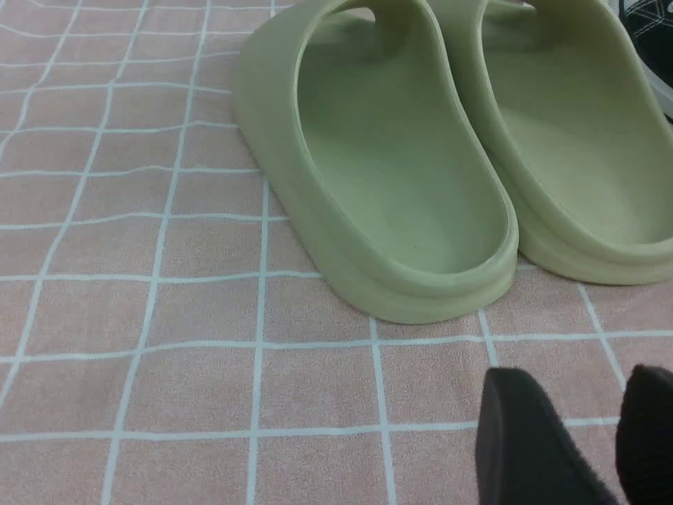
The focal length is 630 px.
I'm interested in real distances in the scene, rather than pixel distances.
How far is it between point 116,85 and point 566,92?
0.275m

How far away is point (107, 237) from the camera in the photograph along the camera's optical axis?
30.7 centimetres

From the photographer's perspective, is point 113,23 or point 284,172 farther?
point 113,23

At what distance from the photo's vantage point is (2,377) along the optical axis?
24.8 centimetres

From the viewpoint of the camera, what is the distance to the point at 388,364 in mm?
256

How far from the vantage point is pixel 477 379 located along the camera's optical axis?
0.251 meters

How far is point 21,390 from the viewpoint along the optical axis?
24.4cm

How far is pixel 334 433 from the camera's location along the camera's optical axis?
233mm

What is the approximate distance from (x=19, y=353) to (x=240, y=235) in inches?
4.27

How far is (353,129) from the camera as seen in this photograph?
13.88 inches

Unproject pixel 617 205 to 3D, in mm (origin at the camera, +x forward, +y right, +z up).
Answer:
(299, 131, 22)

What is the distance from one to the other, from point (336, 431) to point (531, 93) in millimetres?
234

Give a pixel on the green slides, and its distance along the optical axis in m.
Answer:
[399, 183], 0.316 m

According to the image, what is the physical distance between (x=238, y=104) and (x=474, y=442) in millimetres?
226

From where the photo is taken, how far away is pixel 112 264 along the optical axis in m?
0.293

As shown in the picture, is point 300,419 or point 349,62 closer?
point 300,419

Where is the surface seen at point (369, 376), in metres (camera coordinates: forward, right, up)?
(0.251, 0.013, -0.049)

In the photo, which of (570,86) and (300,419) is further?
(570,86)
